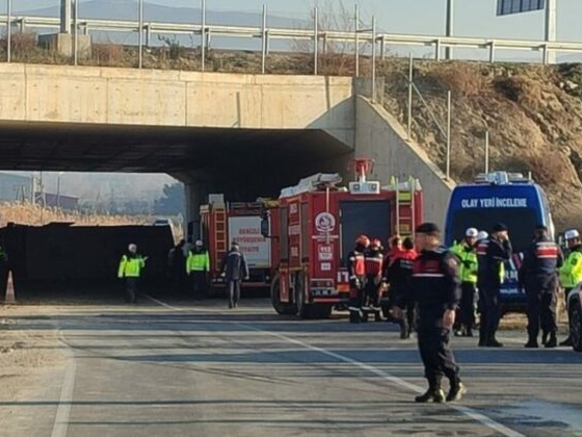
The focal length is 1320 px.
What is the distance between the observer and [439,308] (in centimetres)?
1344

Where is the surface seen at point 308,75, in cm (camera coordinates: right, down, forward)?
(52, -435, 4003)

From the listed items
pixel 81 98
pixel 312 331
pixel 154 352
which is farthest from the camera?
pixel 81 98

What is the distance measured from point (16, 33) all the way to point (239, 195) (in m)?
13.7

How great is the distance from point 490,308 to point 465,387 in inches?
244

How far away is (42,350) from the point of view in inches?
805

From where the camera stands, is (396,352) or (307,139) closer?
(396,352)

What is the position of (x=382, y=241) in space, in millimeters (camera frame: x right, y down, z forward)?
(1952, 496, 27933)

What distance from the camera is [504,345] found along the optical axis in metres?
20.7

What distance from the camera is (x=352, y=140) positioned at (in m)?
39.7

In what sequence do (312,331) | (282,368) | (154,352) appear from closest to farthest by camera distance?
(282,368) → (154,352) → (312,331)

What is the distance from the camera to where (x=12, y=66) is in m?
36.6

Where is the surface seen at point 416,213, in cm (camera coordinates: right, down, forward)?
(263, -10, 2766)

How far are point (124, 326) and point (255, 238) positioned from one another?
13247mm

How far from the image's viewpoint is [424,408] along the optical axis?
12.9m

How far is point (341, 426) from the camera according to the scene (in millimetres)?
11807

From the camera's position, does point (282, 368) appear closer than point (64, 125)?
Yes

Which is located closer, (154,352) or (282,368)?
(282,368)

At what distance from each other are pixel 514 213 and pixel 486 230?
2.20 ft

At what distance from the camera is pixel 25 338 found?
23.0 metres

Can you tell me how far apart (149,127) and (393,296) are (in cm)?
1957

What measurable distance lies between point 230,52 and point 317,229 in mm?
16822

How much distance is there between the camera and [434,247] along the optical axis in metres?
13.8
